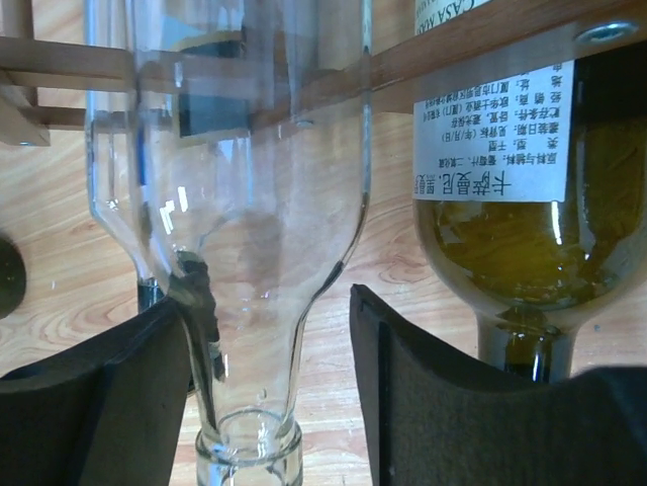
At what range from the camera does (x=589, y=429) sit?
1.46 inches

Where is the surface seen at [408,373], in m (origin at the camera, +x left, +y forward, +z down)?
(-0.015, 0.079, 0.023)

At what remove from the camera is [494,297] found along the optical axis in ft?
0.44

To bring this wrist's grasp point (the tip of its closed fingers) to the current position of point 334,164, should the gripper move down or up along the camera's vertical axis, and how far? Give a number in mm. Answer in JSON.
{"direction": "up", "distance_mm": 36}

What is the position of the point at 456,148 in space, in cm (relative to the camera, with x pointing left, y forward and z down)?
(-3.7, 12.3, -2.6)

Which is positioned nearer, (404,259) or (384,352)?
(384,352)

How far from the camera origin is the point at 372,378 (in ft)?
0.36

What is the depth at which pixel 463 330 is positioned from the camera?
0.777 ft

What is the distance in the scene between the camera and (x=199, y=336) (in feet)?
0.34

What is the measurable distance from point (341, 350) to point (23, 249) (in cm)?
27.1

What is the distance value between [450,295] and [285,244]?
0.537 ft

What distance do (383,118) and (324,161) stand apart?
15.6cm

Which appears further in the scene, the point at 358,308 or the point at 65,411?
the point at 358,308

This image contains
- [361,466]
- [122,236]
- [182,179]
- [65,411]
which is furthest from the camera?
[361,466]

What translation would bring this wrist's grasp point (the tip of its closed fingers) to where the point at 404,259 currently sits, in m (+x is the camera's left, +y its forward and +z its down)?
(-0.061, 0.094, -0.010)

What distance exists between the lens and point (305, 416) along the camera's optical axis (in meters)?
0.27

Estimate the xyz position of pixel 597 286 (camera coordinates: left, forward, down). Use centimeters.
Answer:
(-7.7, 12.8, 1.2)

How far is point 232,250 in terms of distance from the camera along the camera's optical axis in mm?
92

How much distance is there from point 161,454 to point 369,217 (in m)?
0.17

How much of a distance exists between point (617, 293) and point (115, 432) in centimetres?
13.5

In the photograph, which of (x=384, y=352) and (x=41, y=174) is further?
(x=41, y=174)

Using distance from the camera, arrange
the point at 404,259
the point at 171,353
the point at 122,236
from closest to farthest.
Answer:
the point at 171,353
the point at 122,236
the point at 404,259

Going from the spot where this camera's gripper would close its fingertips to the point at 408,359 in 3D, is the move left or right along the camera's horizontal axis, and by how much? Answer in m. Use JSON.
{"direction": "right", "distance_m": 0.033}

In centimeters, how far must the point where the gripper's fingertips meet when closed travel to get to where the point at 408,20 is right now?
16.6

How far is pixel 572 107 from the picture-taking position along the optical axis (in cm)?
10.8

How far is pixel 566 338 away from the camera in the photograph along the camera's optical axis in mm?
140

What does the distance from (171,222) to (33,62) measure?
0.06 m
